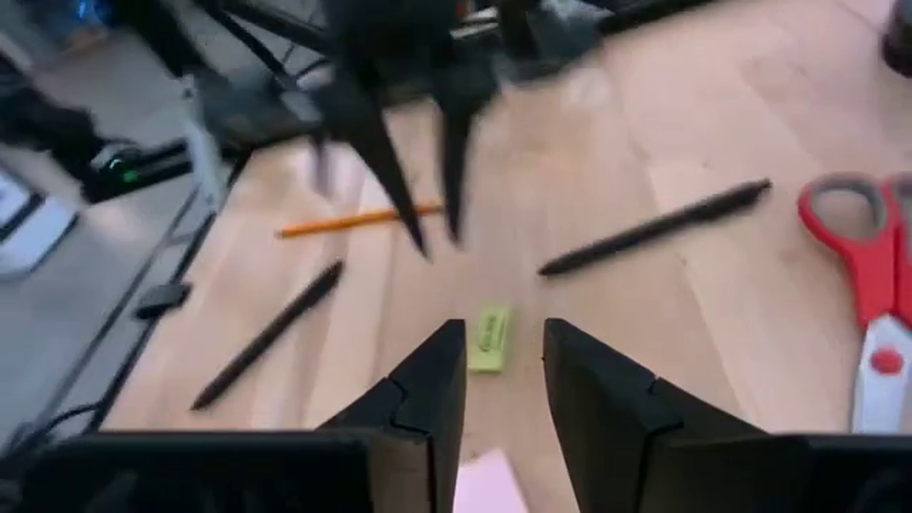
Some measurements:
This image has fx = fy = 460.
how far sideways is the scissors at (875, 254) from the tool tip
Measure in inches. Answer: right 7.3
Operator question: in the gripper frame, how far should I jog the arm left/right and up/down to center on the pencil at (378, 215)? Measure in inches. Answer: left 3.1; down 1.8
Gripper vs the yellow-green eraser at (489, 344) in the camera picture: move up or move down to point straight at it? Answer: down
